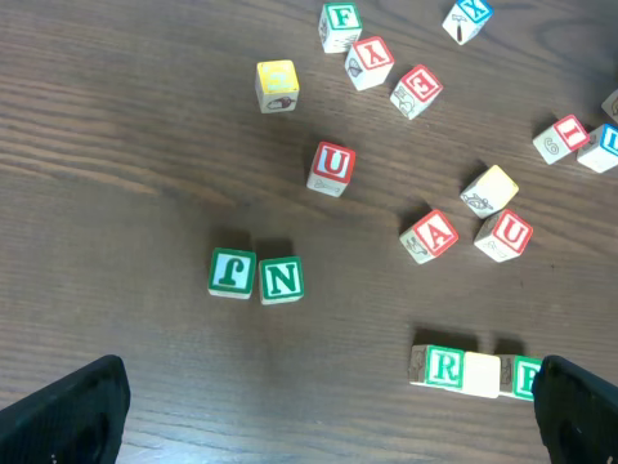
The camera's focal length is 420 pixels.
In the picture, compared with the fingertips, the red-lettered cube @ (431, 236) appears higher.
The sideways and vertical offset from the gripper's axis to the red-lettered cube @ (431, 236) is 8.3 cm right and 7.6 cm down.
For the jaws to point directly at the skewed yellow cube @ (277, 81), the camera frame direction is up.
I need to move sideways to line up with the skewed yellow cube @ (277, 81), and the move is 4.1 cm left.
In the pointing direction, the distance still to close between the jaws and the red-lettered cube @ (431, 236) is 22.6 cm.
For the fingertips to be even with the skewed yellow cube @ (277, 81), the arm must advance 28.9 cm.
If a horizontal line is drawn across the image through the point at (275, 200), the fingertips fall below it.
